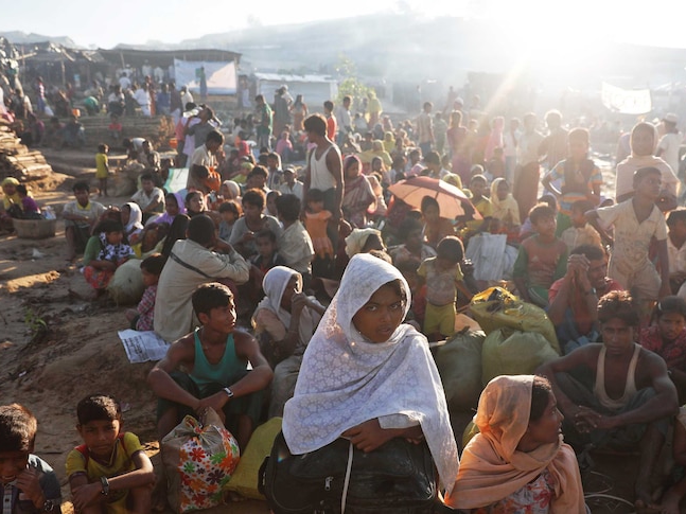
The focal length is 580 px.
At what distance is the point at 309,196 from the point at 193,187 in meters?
2.38

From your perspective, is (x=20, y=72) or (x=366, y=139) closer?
(x=366, y=139)

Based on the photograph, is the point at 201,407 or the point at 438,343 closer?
the point at 201,407

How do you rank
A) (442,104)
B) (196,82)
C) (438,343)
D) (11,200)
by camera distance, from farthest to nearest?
(442,104)
(196,82)
(11,200)
(438,343)

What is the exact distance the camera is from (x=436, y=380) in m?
2.67

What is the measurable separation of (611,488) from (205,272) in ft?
10.7

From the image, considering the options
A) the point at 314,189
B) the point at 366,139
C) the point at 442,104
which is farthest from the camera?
the point at 442,104

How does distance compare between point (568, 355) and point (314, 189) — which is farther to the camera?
point (314, 189)

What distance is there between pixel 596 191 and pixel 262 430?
202 inches

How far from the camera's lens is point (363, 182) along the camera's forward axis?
8076 mm

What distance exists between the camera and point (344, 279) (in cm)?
263

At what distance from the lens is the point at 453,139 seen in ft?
41.8

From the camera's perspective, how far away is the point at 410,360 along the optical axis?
8.59ft

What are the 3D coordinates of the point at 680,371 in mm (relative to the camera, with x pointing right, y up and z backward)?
(2217, -753, -3710)

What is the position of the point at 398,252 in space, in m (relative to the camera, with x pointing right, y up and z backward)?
(0.53, 0.04, -5.57)

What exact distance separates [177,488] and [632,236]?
3.91 metres

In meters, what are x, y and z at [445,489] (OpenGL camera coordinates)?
(0.47, -1.06, -2.63)

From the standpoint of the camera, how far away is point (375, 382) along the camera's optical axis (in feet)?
8.50

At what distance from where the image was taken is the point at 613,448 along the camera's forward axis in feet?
11.8

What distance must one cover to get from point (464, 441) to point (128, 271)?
15.5 feet

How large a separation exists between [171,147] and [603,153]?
58.1 ft

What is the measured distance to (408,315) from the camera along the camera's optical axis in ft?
15.7

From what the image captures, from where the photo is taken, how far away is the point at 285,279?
446 cm
